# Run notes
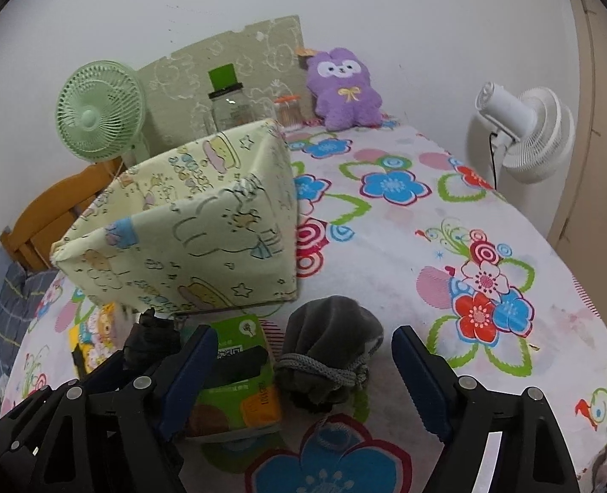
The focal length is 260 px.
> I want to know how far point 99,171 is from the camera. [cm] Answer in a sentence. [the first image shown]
Along the camera's viewing axis, point 99,171 is 56.2 centimeters out.
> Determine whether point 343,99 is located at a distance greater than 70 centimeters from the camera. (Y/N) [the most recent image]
N.
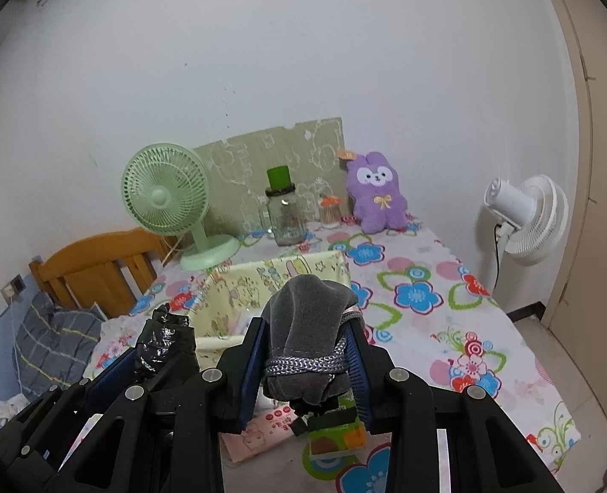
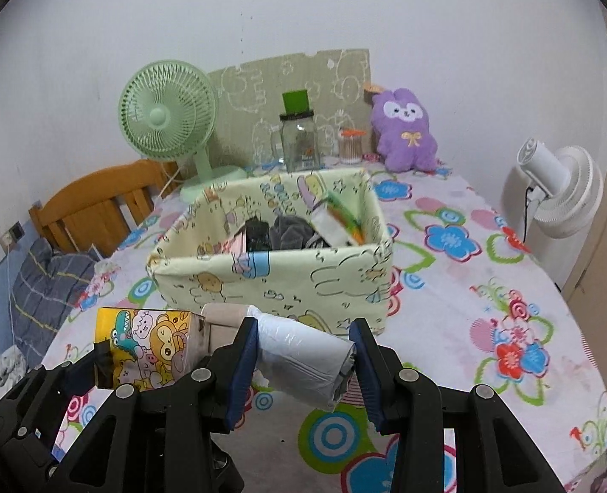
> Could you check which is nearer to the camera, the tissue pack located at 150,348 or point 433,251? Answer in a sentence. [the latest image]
Between the tissue pack located at 150,348 and point 433,251, the one that comes first in depth is the tissue pack located at 150,348.
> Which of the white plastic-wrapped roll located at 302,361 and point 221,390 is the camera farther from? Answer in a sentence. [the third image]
In terms of distance to the camera, between the white plastic-wrapped roll located at 302,361 and point 221,390 the larger belongs to the white plastic-wrapped roll located at 302,361.
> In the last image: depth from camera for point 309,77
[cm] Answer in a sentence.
The camera is separated from point 309,77 by 54.7 centimeters.
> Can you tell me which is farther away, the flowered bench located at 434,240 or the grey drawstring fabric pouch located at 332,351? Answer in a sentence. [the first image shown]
Given the flowered bench located at 434,240 and the grey drawstring fabric pouch located at 332,351, the farther one from the lens is the flowered bench.
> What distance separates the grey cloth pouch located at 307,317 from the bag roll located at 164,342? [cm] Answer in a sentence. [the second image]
The grey cloth pouch located at 307,317 and the bag roll located at 164,342 are 9.3 centimeters apart.
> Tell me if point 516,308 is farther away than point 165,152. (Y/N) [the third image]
N.
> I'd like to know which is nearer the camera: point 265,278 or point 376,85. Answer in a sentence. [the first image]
Checking point 265,278 against point 376,85, the one with less depth is point 265,278.
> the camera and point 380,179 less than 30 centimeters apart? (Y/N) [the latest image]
N.
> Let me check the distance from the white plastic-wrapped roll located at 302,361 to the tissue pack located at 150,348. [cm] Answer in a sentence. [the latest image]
A string stretched from the white plastic-wrapped roll located at 302,361 to the tissue pack located at 150,348 would measure 7.9 centimeters.
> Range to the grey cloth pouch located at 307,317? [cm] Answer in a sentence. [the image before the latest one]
The distance between the lens and the grey cloth pouch located at 307,317 is 9.9 centimeters.
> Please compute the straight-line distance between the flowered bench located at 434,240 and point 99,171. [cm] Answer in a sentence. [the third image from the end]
Measured in 3D, the distance from the flowered bench located at 434,240 to point 99,171 is 81.3 centimeters.
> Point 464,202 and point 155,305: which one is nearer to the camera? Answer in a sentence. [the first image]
Out of point 464,202 and point 155,305, closest to the camera is point 155,305.
